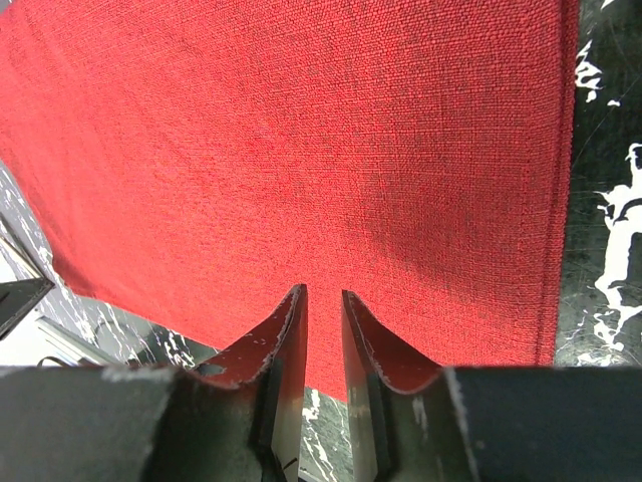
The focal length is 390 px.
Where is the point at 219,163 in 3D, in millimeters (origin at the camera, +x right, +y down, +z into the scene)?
(-55, -43, 204)

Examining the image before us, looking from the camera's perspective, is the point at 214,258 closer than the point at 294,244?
No

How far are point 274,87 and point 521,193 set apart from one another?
0.104 m

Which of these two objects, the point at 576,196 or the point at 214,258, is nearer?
the point at 576,196

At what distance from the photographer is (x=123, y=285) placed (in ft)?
1.201

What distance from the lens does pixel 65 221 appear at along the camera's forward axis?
0.375 m

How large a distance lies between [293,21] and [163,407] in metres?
0.146

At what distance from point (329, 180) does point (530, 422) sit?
14.2cm

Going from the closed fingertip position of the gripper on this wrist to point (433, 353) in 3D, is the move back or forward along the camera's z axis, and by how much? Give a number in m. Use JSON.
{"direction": "forward", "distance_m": 0.027}

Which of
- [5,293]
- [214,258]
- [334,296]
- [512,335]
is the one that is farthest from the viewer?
[5,293]

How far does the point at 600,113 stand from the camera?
102 mm

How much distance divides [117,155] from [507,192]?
0.810 feet

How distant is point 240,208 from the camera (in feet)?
0.692

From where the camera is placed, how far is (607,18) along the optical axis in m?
0.093

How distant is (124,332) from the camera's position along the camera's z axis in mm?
438

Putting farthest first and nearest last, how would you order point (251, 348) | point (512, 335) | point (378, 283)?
point (378, 283), point (512, 335), point (251, 348)

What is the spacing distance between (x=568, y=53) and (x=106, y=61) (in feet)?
0.763

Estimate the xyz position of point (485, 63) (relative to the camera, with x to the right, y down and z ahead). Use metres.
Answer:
(0.046, -0.052, 0.112)

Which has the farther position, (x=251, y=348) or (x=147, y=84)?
(x=147, y=84)

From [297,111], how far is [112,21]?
127mm

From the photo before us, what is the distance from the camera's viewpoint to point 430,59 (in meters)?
0.121

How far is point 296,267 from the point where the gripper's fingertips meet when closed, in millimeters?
58

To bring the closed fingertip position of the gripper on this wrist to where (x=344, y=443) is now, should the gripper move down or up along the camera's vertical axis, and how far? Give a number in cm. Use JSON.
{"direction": "down", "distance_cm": 11.2}

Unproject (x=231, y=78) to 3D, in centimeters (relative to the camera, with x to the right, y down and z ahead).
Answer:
(-4.2, -7.4, 17.3)

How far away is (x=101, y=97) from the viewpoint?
0.245 meters

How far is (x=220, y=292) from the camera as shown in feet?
0.872

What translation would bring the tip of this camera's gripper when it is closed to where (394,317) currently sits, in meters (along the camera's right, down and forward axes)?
(0.034, 0.014, 0.030)
